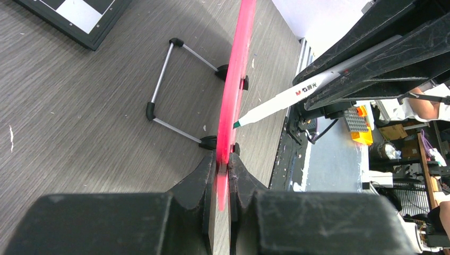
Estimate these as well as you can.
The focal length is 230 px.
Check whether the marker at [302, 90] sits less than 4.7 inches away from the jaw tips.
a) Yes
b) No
a
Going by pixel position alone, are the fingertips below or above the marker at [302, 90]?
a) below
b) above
a
